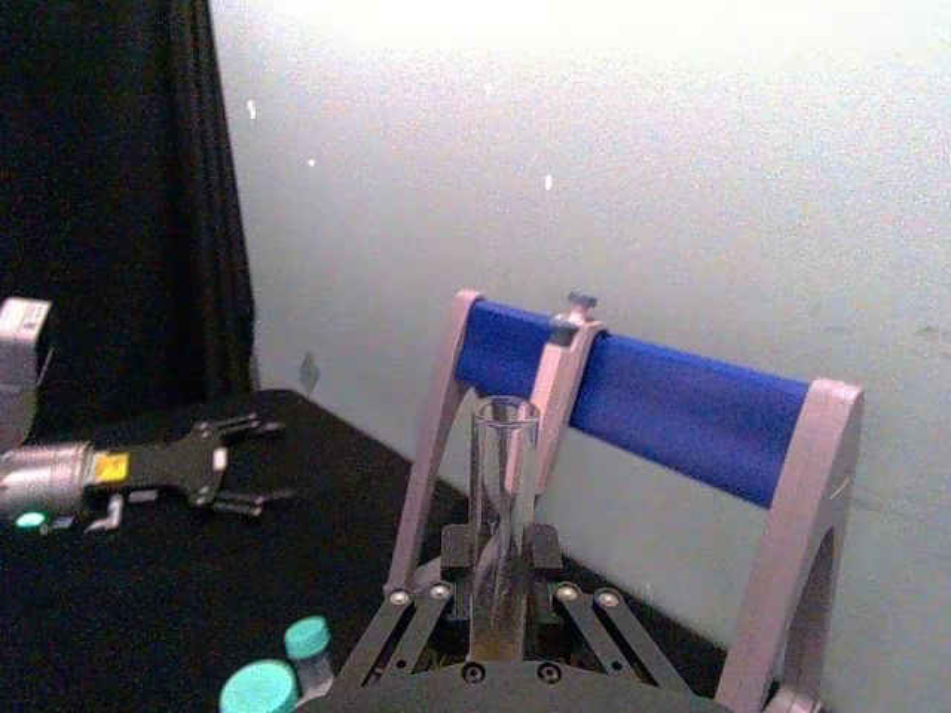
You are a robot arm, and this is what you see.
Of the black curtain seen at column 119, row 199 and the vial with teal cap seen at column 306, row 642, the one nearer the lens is the vial with teal cap.
